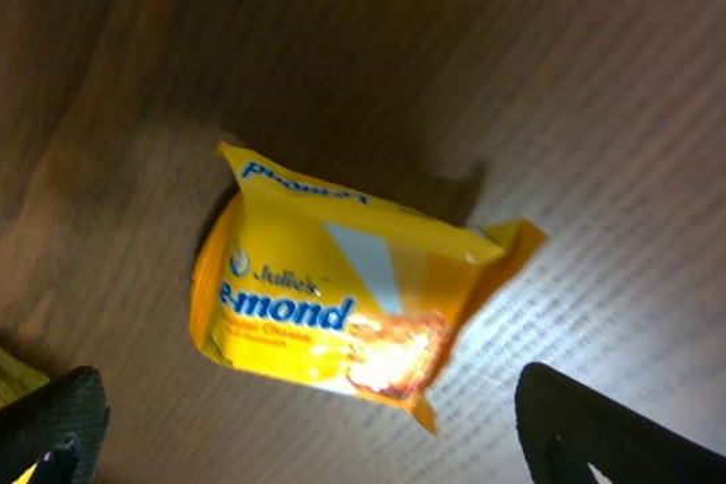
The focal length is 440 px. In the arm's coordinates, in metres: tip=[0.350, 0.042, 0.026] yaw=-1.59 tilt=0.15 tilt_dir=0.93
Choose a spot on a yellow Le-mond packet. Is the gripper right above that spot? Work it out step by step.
Yellow Le-mond packet: at (342, 284)
Where the gripper would land: (309, 366)
Gap right in the image ≈ 0.007 m
Gap up in the image ≈ 0.022 m
Image right, in the arm's axes = (cos(yaw), sin(yaw)) = (cos(-1.59), sin(-1.59)) = (-0.019, -1.000)
Image up, in the arm's axes = (-sin(yaw), cos(yaw)) = (1.000, -0.019)
Move = gap right × image right + gap up × image up = 0.007 × (-0.019, -1.000) + 0.022 × (1.000, -0.019) = (0.022, -0.007) m
New position = tip + move = (0.350, 0.042) + (0.022, -0.007) = (0.372, 0.035) m
Length of the move = √(0.022² + (-0.007)²) = 0.023 m
Lined up (within 0.02 m)? 0.023 ≥ 0.02, so no
